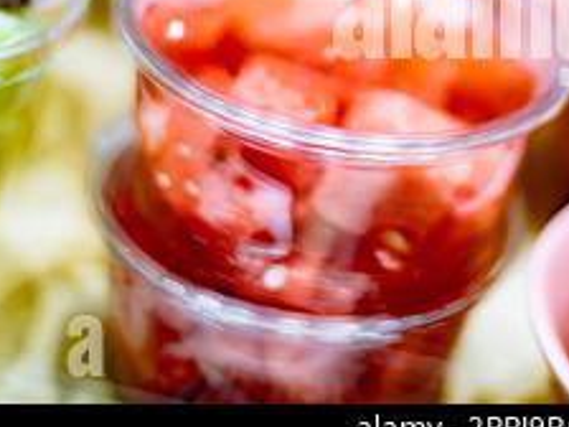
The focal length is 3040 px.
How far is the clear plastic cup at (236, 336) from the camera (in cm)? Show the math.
Opposite edges: (96, 189), (457, 341)
True size ≈ 7.9 cm
Size in pixels = √((457 - 96)² + (341 - 189)²) = 392 px
Distance from the camera = focal length · true size / size in pixels = 3040 · 7.9 / 392 = 61.3 cm
